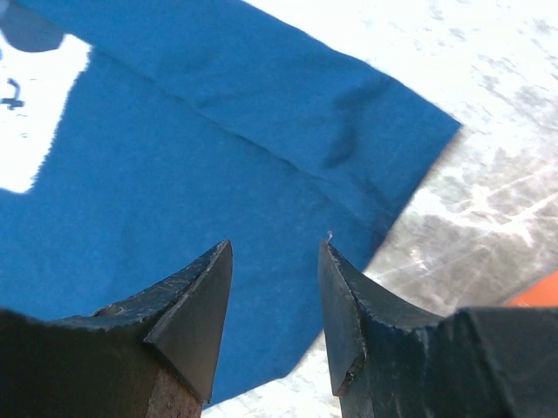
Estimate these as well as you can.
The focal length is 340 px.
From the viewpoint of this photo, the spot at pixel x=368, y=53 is 231 millimetres away.
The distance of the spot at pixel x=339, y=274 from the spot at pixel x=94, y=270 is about 253 millimetres.
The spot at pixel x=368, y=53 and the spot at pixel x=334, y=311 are 194 millimetres apart.
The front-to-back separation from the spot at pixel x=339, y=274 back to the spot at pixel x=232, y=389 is 175 millimetres.
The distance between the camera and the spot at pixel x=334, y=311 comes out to 98 millimetres.
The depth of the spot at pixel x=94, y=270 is 283 millimetres.
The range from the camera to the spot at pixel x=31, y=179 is 282 millimetres.
